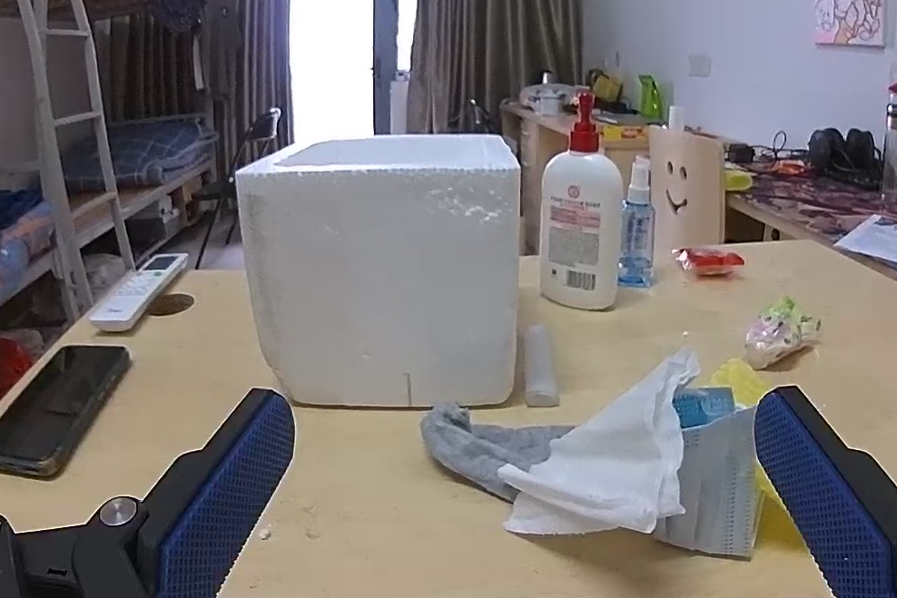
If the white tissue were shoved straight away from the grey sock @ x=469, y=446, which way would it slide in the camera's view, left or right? right
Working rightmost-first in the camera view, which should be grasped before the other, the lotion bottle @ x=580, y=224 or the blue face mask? the blue face mask
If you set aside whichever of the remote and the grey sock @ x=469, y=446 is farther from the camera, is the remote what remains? no
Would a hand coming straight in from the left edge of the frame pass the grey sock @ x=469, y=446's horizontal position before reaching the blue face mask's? yes
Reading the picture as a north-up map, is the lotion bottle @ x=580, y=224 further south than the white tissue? no
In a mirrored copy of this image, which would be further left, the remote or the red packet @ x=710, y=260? the red packet
